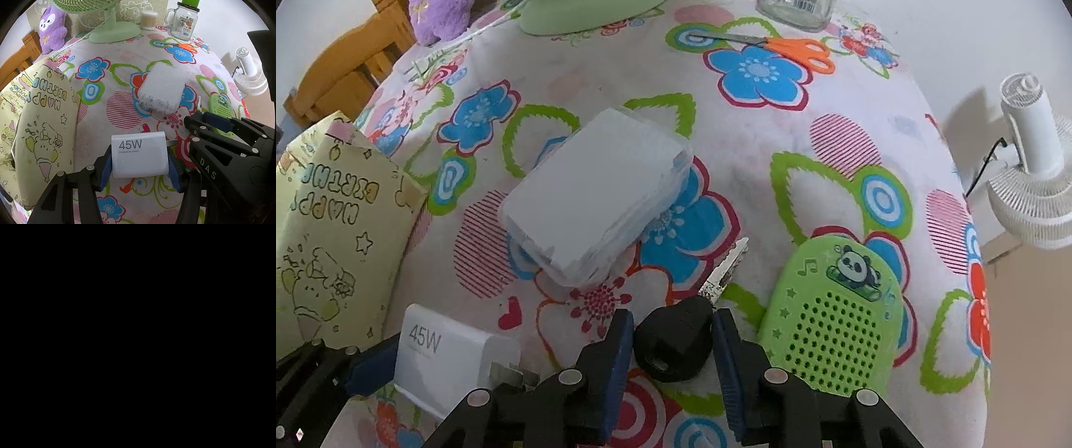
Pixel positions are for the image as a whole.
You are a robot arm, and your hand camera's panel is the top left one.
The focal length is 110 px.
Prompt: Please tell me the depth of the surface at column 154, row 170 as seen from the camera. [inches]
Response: 3.6in

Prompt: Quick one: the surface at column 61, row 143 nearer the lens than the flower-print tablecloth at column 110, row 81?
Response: yes

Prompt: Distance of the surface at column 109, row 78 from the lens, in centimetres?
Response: 17.6cm

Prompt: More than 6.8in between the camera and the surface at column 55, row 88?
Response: no

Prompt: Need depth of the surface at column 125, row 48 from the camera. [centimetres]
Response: 21.6cm

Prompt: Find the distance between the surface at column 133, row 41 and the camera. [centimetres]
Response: 23.2cm

